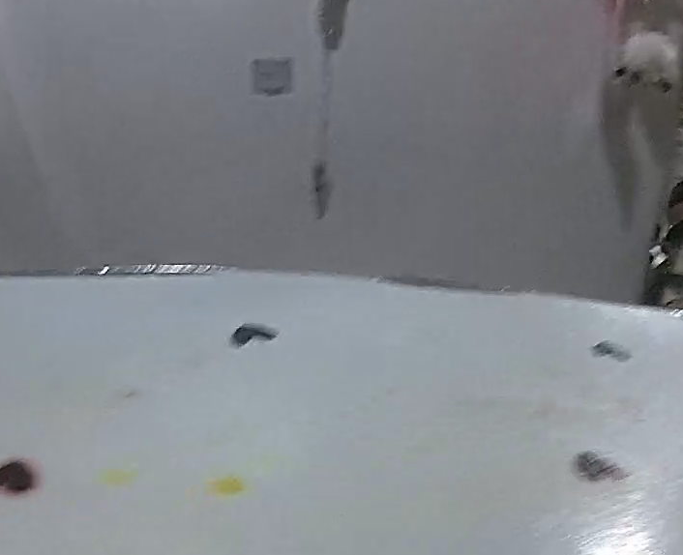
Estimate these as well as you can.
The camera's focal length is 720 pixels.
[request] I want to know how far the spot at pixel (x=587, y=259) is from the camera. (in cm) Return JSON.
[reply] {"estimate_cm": 117.4}
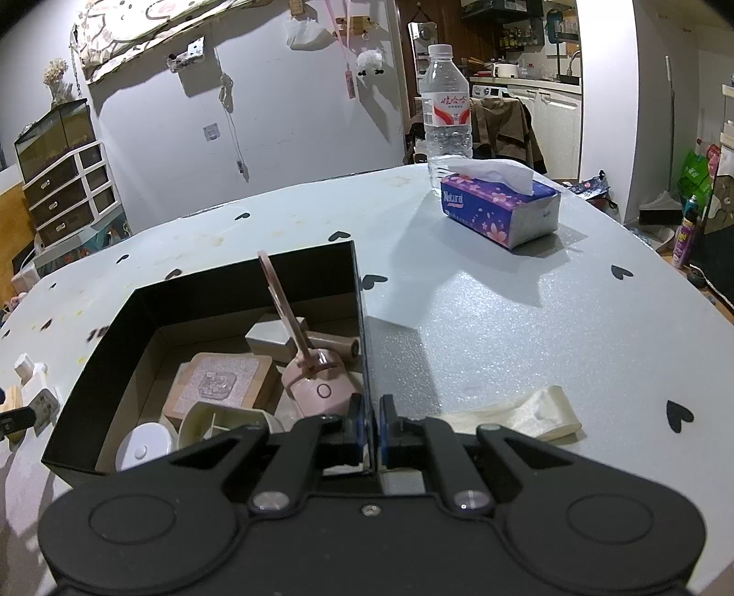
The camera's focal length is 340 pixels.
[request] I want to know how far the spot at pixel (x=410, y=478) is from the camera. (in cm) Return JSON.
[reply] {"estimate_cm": 15.1}
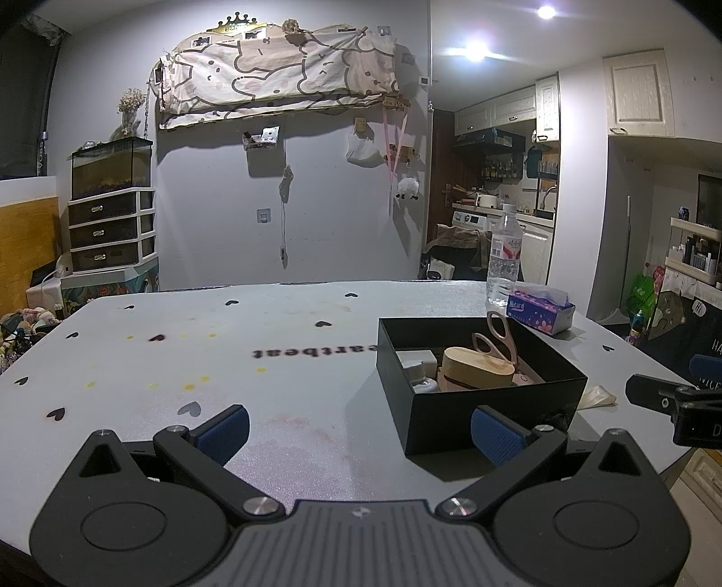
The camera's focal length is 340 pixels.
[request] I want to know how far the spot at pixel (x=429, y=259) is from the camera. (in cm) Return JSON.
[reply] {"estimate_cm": 137.8}
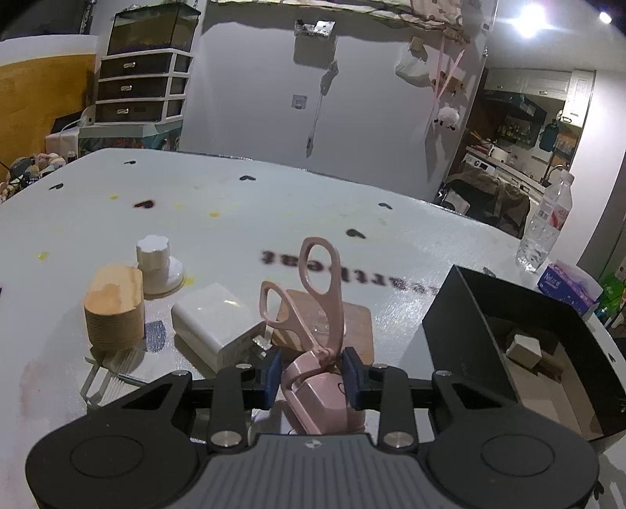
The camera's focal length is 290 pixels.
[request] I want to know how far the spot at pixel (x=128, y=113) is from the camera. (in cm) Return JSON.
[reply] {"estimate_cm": 74.5}
